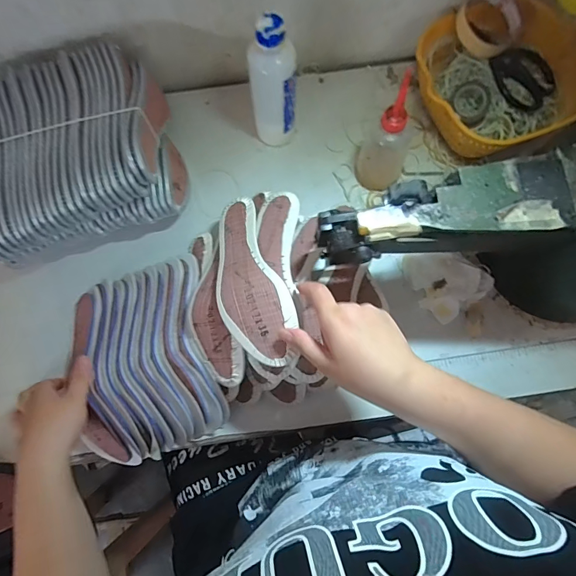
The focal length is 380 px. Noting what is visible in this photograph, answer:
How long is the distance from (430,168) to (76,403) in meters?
0.56

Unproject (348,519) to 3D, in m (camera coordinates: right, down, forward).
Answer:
(0.039, 0.150, 0.238)

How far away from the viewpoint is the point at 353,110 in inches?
23.81

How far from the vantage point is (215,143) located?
591 millimetres

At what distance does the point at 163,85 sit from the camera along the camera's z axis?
555 millimetres

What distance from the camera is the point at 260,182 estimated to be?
1.899 ft

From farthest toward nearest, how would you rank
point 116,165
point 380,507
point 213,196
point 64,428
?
point 213,196, point 116,165, point 64,428, point 380,507

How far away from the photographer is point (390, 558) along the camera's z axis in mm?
211

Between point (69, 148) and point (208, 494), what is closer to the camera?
point (69, 148)

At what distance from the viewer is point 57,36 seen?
486 millimetres

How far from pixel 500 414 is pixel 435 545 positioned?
15.7 cm

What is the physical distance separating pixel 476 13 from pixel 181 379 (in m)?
0.61

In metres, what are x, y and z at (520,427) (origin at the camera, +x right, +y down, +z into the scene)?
(0.197, 0.119, 0.322)

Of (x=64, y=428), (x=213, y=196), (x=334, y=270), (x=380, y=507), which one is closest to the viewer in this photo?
(x=380, y=507)

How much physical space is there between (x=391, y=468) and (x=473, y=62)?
543 millimetres

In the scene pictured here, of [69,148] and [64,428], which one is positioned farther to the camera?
[69,148]

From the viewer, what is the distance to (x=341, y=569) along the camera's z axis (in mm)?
203

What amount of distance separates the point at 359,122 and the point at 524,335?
15.31 inches

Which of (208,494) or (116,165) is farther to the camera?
(208,494)

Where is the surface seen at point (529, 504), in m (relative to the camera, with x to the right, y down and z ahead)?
(0.148, 0.134, 0.229)

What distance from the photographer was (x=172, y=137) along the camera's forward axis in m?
0.58

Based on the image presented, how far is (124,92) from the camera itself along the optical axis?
1.490 feet

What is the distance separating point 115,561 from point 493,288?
0.92 meters
